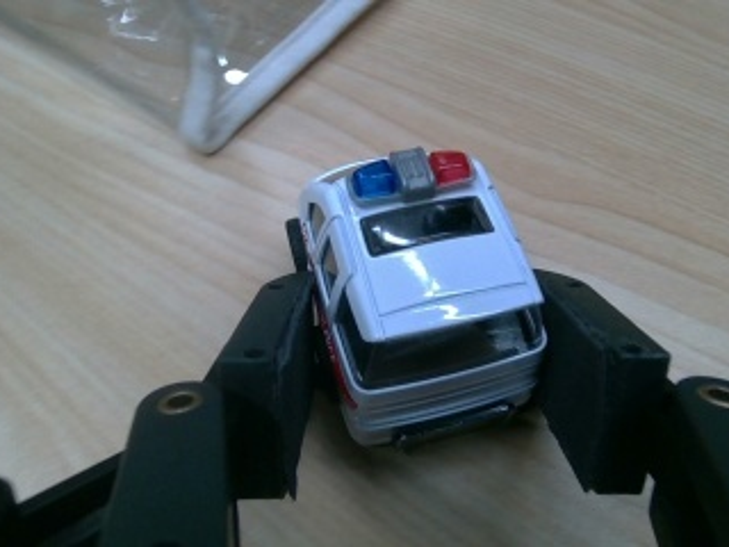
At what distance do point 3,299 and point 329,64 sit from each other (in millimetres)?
114

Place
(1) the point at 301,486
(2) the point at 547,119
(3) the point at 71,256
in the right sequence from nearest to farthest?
(1) the point at 301,486 → (3) the point at 71,256 → (2) the point at 547,119

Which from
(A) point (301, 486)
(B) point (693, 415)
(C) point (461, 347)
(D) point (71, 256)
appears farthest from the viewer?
(D) point (71, 256)

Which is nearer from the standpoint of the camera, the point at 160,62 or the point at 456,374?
the point at 456,374

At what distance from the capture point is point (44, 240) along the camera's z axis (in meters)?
0.129

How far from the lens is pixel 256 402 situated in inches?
2.65

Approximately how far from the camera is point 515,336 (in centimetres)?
8.0

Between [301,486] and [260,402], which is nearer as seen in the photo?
[260,402]

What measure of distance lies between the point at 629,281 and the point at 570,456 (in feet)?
0.205

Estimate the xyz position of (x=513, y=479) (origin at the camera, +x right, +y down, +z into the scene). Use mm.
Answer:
(30, 41, 98)

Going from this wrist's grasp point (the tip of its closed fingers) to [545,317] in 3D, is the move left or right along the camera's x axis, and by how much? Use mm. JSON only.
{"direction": "right", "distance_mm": 18}

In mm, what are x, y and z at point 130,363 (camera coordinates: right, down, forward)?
(-52, 20, 112)

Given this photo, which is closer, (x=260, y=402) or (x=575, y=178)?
(x=260, y=402)

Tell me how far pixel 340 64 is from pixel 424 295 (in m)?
0.116

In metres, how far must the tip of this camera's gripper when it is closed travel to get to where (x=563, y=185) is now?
0.058

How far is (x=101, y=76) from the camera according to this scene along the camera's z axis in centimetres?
16.2

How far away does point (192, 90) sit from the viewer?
134 mm

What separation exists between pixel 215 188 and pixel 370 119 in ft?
0.165

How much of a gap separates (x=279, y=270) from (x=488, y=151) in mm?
70

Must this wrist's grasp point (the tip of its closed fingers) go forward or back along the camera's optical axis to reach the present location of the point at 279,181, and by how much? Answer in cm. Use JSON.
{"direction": "forward", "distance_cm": 2.6}

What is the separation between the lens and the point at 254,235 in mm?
129

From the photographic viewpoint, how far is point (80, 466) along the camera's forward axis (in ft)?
0.330

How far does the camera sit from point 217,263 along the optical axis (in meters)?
0.125

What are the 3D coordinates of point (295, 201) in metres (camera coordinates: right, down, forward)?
(-0.019, -0.019, 0.134)

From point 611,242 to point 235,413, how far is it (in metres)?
0.104

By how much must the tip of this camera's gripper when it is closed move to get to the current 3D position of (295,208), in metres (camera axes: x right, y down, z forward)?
(-0.031, -0.024, 0.021)

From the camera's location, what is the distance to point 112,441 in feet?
0.339
